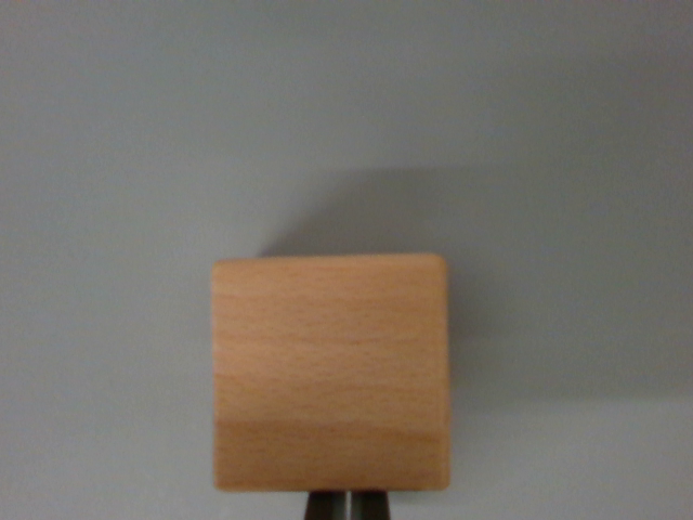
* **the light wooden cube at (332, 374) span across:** 4 cm
